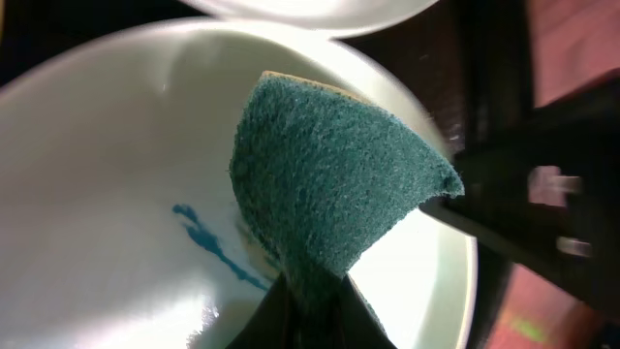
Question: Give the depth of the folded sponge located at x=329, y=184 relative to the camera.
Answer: 3.4 inches

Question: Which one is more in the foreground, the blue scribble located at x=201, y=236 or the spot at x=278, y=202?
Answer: The spot at x=278, y=202

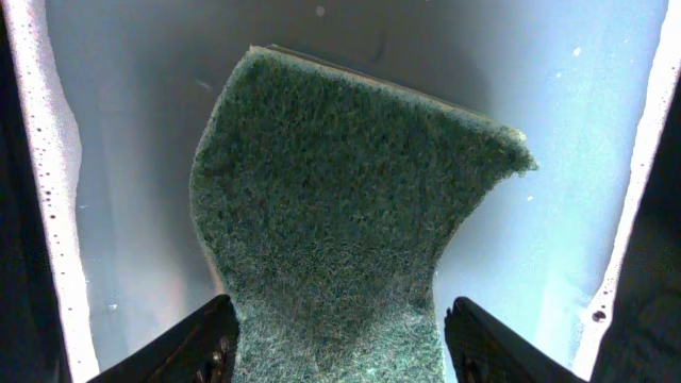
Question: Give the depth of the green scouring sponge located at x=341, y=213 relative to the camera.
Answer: 3.2 inches

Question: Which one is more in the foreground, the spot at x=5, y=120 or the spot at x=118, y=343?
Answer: The spot at x=5, y=120

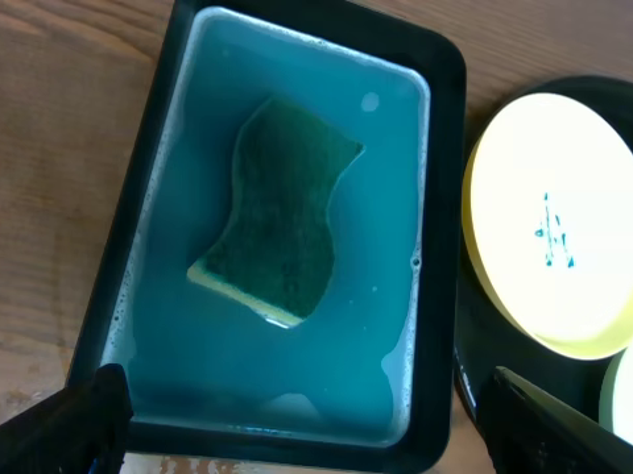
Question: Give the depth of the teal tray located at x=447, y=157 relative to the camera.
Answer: 11.2 inches

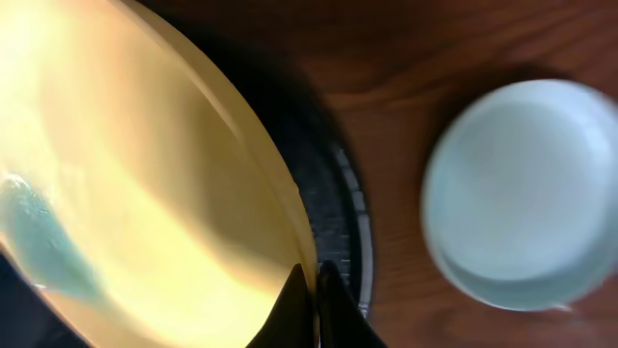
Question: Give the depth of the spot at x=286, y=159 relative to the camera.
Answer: 9.4 inches

